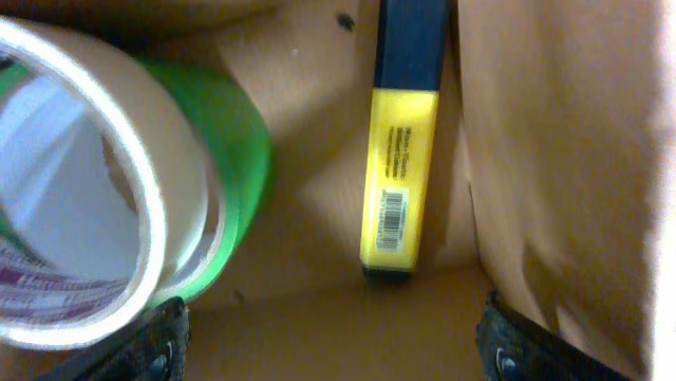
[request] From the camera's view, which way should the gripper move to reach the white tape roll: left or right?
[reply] left
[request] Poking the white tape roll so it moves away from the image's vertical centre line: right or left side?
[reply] right
